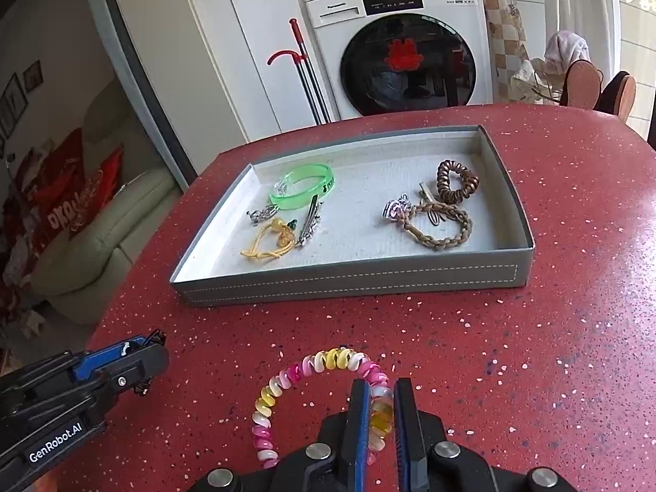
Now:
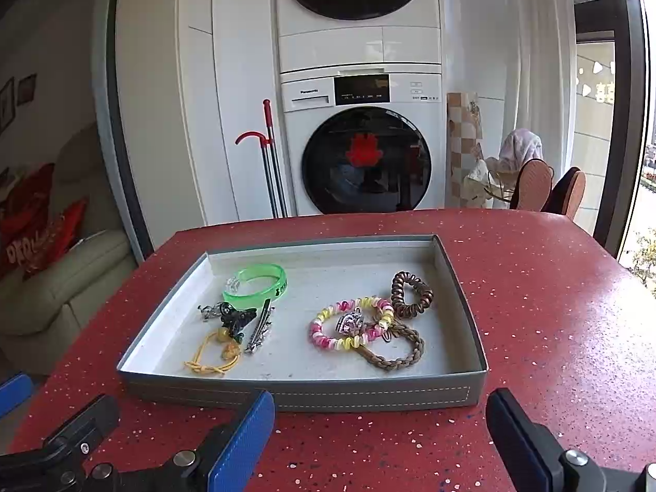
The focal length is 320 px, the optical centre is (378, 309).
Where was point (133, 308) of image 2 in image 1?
[183, 229]
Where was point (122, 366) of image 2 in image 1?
[175, 277]
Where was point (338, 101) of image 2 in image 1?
[369, 11]
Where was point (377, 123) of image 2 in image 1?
[414, 30]
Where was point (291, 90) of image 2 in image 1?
[317, 7]
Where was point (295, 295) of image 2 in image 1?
[343, 190]
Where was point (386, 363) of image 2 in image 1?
[435, 242]
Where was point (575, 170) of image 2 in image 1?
[624, 74]
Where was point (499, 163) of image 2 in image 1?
[545, 63]
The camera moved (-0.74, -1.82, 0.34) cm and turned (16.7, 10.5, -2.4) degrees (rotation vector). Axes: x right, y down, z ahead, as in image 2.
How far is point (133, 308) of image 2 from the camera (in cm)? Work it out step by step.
Match in image 1: (183, 229)
Lens distortion: too large to triangulate
Depth ≈ 33.8 cm
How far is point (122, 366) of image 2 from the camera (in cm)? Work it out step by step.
Match in image 1: (175, 277)
Lens distortion: too large to triangulate
Depth ≈ 20.4 cm
